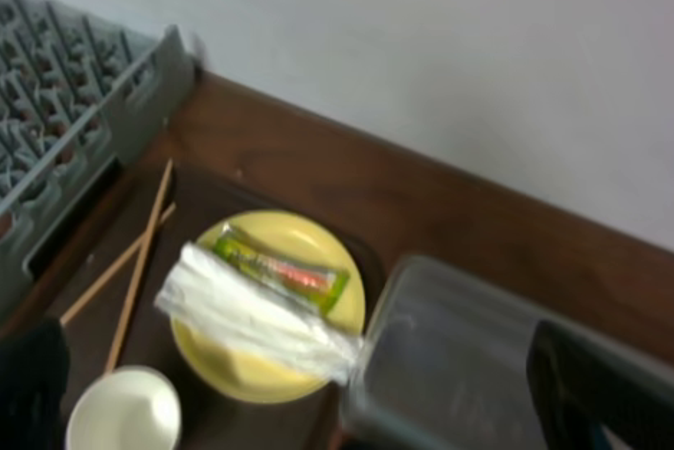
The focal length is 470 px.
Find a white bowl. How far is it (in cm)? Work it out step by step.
Position in the image: (125, 419)
Edges: (75, 408), (178, 408)
Apparent size = 178 − 75 = 103 px
Physical size ≈ 7.4 cm
Depth = focal length × physical size / apparent size = 470 × 7.4 / 103 = 33.8 cm
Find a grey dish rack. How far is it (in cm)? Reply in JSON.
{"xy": [3, 92], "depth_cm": 57.6}
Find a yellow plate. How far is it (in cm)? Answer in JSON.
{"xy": [249, 378], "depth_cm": 42.8}
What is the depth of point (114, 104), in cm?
48.7
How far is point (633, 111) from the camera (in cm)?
41.5
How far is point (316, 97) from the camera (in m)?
0.57
